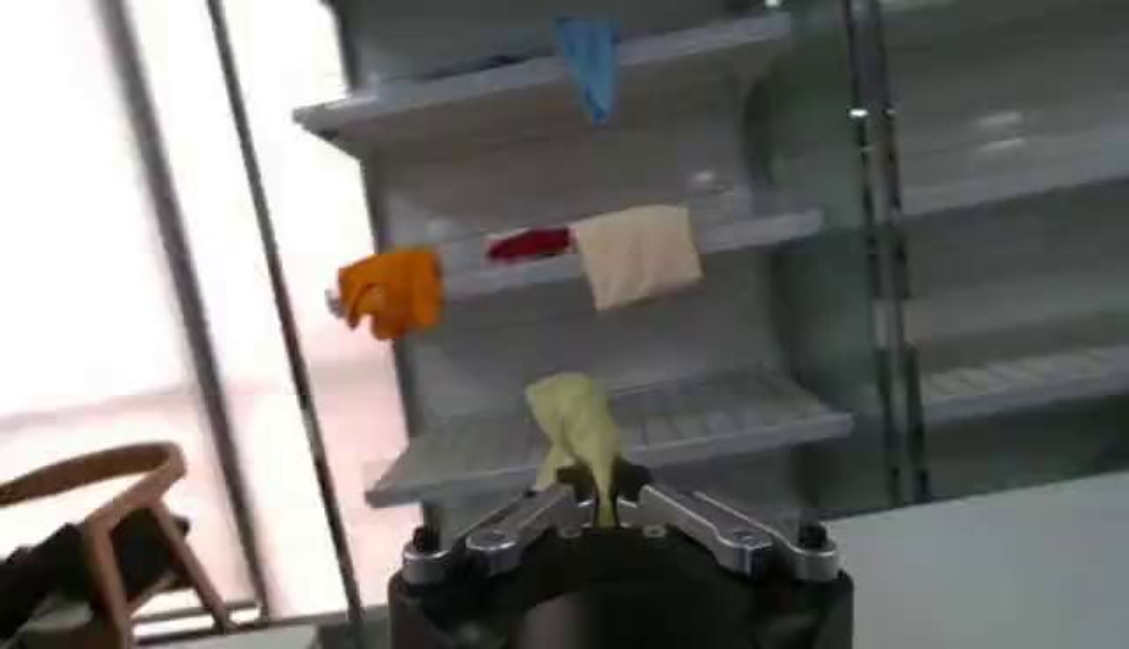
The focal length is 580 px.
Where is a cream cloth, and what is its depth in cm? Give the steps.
Position in the image: (637, 249)
Opposite edges: (584, 267), (692, 240)
Size in pixels = √((692 - 584)² + (267 - 240)²) = 111 px
Actual size ≈ 19.1 cm
Depth = focal length × actual size / size in pixels = 580 × 19.1 / 111 = 99.8 cm
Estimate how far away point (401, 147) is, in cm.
131.0
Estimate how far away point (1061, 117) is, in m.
1.328
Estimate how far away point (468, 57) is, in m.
1.392
